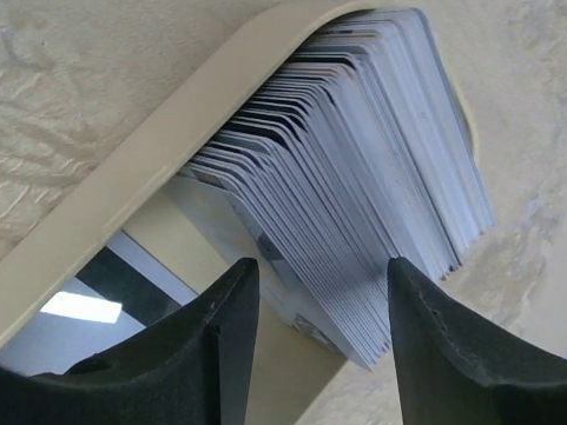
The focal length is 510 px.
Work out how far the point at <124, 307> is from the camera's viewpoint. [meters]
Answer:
About 0.174 meters.
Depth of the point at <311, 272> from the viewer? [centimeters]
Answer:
The camera is 14.0 centimeters from the point at <311, 272>.
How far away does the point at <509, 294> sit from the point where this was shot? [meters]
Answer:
I'd estimate 0.310 meters.
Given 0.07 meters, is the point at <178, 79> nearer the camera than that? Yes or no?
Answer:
No.
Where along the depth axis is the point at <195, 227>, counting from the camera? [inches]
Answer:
I'd say 7.0 inches.
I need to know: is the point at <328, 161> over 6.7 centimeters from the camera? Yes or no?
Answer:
Yes.
